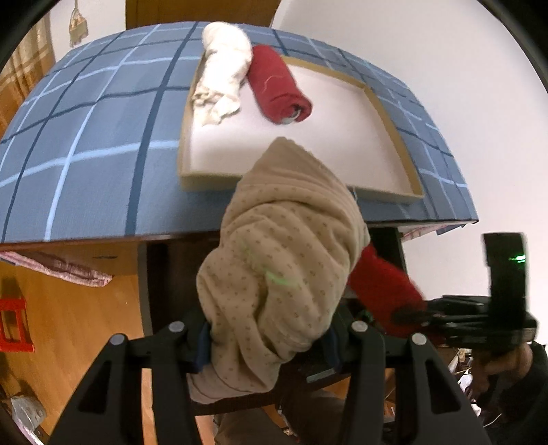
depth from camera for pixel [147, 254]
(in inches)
8.5 in
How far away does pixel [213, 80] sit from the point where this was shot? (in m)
0.177 m
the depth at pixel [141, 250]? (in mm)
211 mm
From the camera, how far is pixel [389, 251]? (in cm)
34.9 cm
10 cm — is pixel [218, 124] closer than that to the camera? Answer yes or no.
no
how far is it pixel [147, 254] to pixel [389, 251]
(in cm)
39.4 cm
